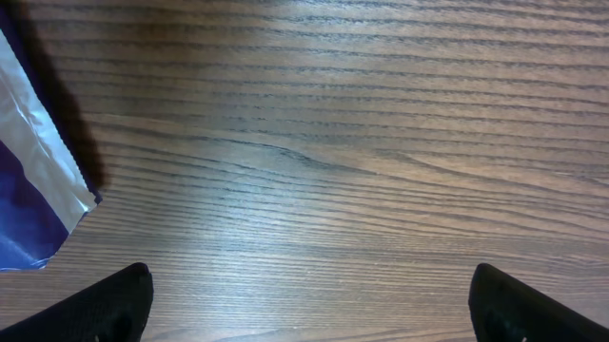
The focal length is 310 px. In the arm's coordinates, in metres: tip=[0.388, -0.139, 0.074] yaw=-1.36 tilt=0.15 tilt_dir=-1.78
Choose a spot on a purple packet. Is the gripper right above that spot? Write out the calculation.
Purple packet: at (48, 198)
Going straight down, the gripper lands at: (283, 159)
Offset right in the image ≈ -0.093 m
Offset up in the image ≈ 0.009 m (measured parallel to the ground, though from here the point appears below the landing spot)
Image right, in the arm's axes = (cos(yaw), sin(yaw)) = (cos(-1.36), sin(-1.36)) = (0.209, -0.978)
Image up, in the arm's axes = (-sin(yaw), cos(yaw)) = (0.978, 0.209)
Move = offset right * image right + offset up * image up = -0.093 * (0.209, -0.978) + 0.009 * (0.978, 0.209) = (-0.011, 0.093) m
Target = tip + move = (0.388, -0.139) + (-0.011, 0.093) = (0.377, -0.046) m
Length of the move = sqrt((-0.011)^2 + 0.093^2) = 0.094 m
Lined up (within 0.02 m)? 0.094 >= 0.02, so no
